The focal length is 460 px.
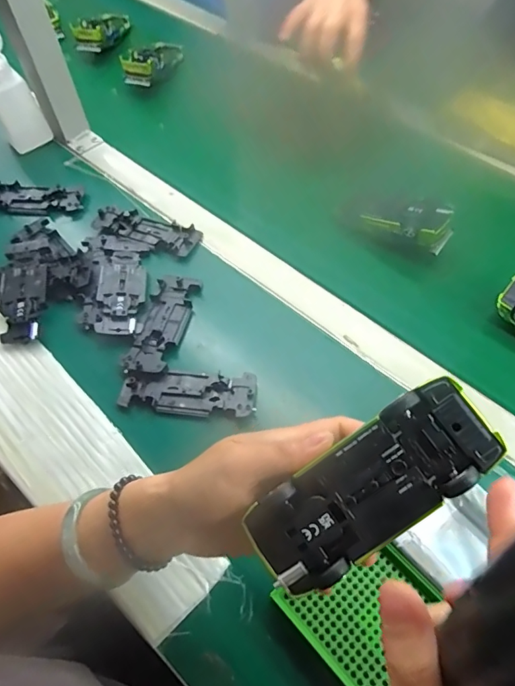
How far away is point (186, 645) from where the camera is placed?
32.1 cm

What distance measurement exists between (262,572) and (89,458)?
0.598 feet

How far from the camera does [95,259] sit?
52.6 cm

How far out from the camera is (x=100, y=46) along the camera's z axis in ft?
2.492

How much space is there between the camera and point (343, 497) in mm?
221

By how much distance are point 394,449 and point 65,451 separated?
30.8 cm

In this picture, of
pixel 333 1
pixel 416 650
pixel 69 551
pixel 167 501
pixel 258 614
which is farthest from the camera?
pixel 333 1

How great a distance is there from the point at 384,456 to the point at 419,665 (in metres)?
0.094

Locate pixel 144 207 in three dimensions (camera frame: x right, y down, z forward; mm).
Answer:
(-134, -159, 565)

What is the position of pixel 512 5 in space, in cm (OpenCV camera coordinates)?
(41.8, -54.7, 78.2)

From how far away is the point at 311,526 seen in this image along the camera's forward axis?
221 mm

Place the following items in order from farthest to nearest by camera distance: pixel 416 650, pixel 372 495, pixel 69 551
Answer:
pixel 69 551, pixel 372 495, pixel 416 650

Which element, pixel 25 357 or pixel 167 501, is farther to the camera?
pixel 25 357

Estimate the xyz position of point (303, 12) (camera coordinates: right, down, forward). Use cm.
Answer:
(5.3, -37.4, 55.3)

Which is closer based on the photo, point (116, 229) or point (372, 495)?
point (372, 495)

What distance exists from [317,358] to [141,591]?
255 mm

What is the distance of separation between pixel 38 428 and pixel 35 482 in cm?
4.9

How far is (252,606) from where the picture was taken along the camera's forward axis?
33.4 centimetres

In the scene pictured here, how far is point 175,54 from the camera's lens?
2.506 ft

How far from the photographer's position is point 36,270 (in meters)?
0.501

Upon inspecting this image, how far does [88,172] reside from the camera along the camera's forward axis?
61.5 centimetres

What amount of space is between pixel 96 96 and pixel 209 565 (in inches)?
31.78
